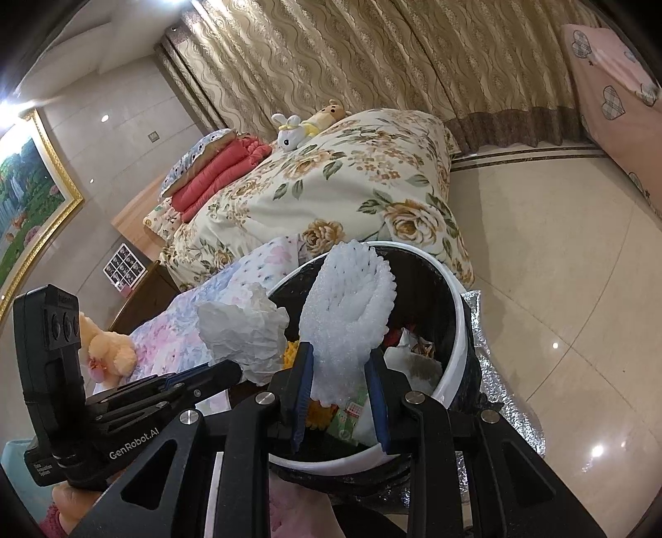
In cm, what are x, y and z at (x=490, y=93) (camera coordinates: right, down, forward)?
(91.5, -113.7, 98.8)

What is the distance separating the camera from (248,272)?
1.332 ft

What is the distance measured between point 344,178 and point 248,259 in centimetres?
33.2

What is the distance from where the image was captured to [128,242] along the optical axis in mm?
1222

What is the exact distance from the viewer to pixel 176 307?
49.6 cm

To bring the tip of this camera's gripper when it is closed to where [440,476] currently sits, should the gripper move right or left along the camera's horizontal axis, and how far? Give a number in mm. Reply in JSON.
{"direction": "right", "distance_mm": 24}

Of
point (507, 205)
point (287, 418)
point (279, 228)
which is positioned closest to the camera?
point (287, 418)

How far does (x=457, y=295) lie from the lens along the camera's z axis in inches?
5.87

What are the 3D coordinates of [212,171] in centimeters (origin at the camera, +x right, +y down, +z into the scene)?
(-64.3, -58.4, 112.1)

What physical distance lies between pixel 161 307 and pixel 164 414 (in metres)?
1.473

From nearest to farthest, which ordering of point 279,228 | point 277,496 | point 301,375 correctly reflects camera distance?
point 301,375 < point 277,496 < point 279,228

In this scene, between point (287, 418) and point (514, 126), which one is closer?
point (287, 418)

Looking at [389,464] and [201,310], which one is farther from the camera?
[201,310]

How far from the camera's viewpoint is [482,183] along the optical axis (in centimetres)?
106.8

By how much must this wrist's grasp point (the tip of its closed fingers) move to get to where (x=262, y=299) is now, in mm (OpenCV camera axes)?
(-54, -26, 47)

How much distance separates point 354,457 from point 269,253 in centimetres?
35.8

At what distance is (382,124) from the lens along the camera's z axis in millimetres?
798

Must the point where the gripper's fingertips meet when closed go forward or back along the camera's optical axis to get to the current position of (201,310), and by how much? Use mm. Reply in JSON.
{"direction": "forward", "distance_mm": 25}

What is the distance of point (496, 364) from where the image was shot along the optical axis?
0.536 m

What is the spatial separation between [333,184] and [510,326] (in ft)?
2.033

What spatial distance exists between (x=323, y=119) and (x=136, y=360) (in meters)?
1.140

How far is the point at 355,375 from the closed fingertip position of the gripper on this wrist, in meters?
0.015

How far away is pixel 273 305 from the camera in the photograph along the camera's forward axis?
0.178 metres

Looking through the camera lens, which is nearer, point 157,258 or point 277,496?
point 277,496

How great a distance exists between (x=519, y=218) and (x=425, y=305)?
93.4 centimetres

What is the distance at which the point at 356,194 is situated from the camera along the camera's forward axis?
622 mm

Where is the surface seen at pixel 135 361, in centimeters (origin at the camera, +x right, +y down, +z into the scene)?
(-44.4, 17.0, 41.4)
